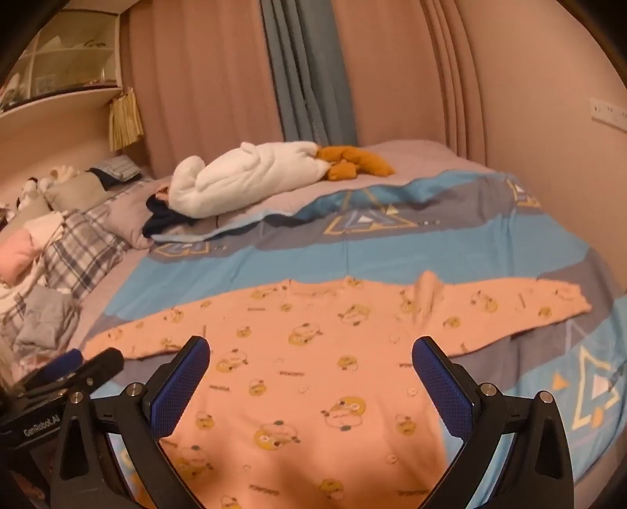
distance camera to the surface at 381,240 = 53.8 cm
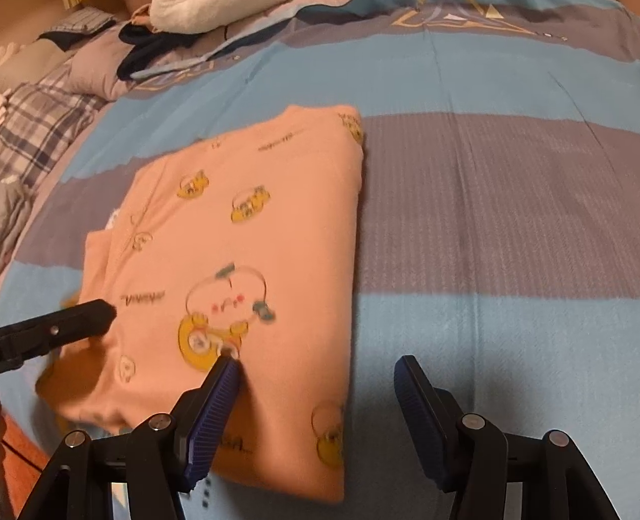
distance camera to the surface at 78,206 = 34.0 cm
